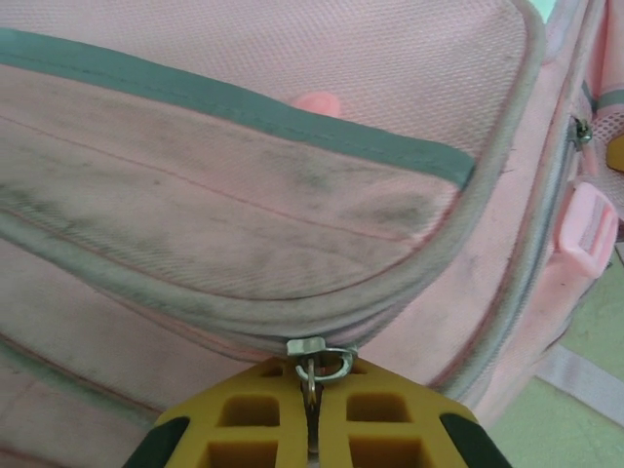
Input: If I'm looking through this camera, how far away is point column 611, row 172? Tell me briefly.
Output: The range from the camera to point column 611, row 172 is 0.197 m.
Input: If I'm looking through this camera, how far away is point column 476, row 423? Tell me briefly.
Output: The range from the camera to point column 476, row 423 is 0.061 m.
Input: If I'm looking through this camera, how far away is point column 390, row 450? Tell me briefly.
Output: The range from the camera to point column 390, row 450 is 0.060 m.
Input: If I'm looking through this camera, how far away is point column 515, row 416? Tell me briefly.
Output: The range from the camera to point column 515, row 416 is 0.212 m.
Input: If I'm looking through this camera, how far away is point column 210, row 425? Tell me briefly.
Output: The range from the camera to point column 210, row 425 is 0.062 m.
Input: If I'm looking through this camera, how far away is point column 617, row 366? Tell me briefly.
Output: The range from the camera to point column 617, row 366 is 0.238 m.
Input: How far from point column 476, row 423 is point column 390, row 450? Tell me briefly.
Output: Point column 390, row 450 and point column 476, row 423 are 0.015 m apart.
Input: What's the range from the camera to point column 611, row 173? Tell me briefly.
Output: The range from the camera to point column 611, row 173 is 0.196 m.
